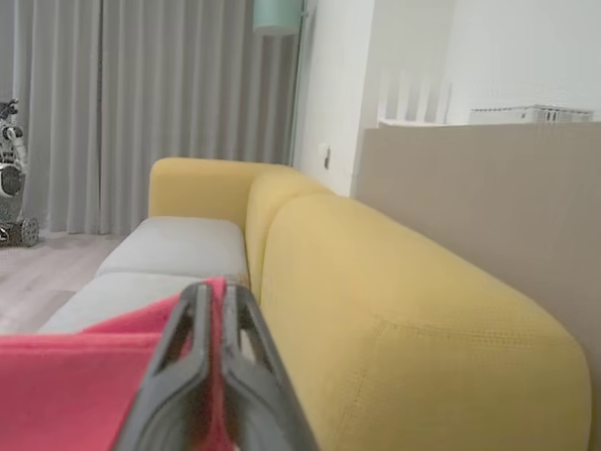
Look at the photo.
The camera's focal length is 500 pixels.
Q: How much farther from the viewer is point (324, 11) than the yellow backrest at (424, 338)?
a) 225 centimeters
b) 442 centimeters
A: a) 225 centimeters
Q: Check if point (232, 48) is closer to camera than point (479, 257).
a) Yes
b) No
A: b) No
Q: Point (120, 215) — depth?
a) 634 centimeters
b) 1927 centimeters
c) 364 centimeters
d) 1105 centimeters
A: c) 364 centimeters
